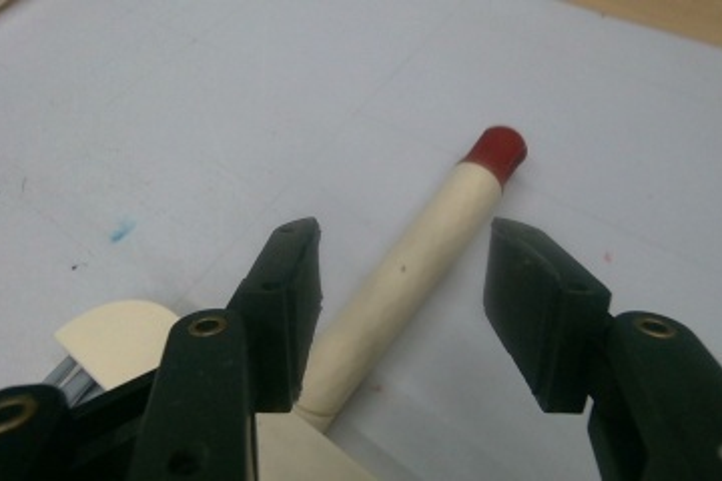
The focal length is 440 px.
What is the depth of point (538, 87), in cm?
23.3
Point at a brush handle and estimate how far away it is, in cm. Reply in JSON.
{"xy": [349, 345], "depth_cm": 15.0}
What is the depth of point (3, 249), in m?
0.188
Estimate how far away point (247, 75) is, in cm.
24.4
